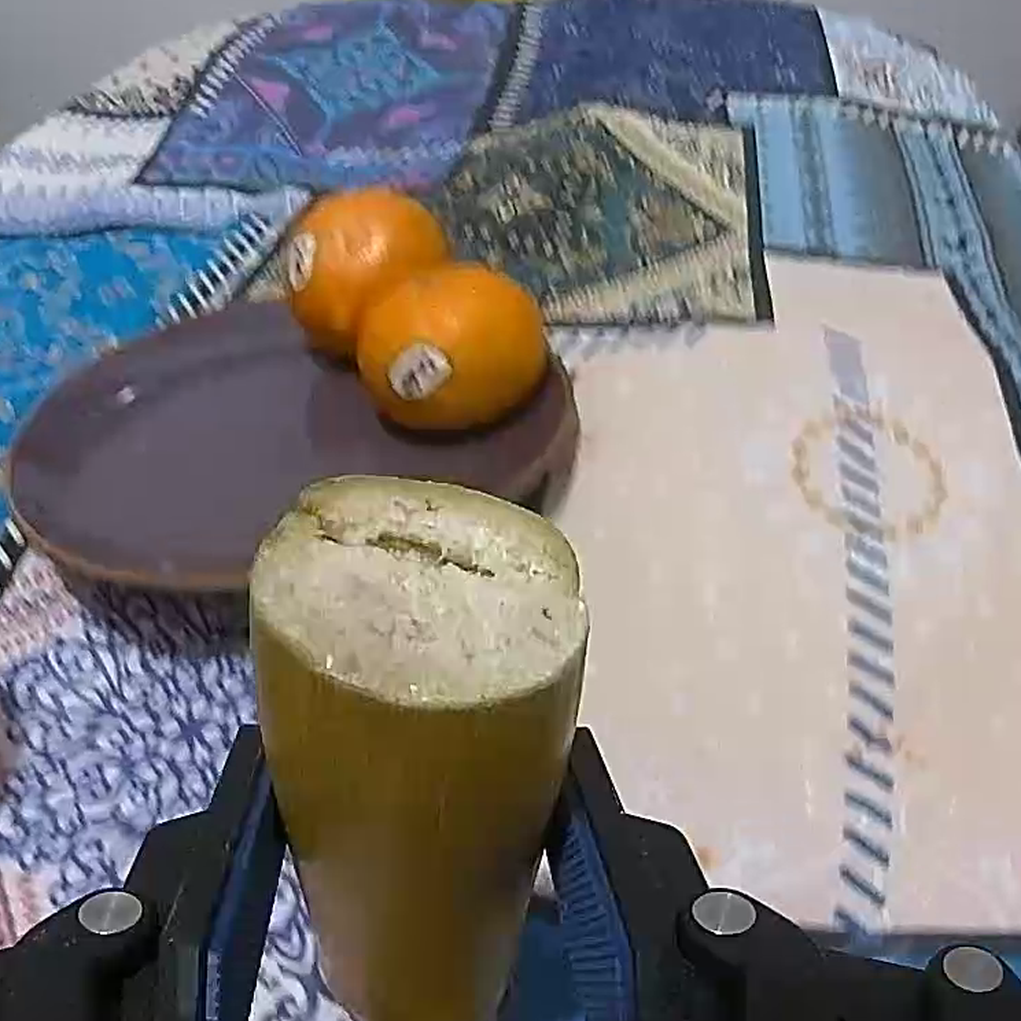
Prompt: Answer right or left: where is the brown plate @ <153, 472> relative to the small orange @ <449, 354> in the photo?
Response: Left.

Prompt: Is the small orange @ <449, 354> narrow enough to grasp if the fingers open to 11 centimeters?
Response: Yes.

